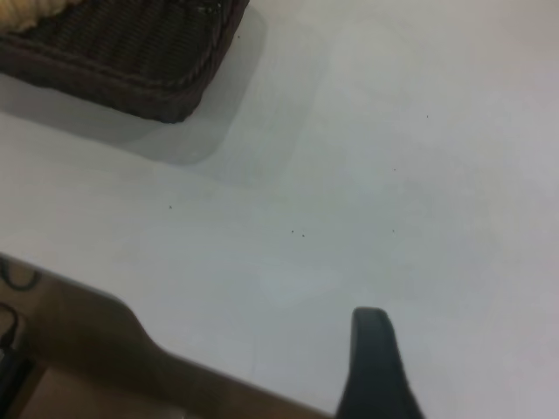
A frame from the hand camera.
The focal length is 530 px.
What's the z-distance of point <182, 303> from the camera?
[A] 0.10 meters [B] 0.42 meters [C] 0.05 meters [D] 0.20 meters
B
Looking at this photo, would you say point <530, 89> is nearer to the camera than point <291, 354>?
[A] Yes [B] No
B
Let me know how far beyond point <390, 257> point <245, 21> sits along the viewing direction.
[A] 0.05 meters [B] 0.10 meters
B
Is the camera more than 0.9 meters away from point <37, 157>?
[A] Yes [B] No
B
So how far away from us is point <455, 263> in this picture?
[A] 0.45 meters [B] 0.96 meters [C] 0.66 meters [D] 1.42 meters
A
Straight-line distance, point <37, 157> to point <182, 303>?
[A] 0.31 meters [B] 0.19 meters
B
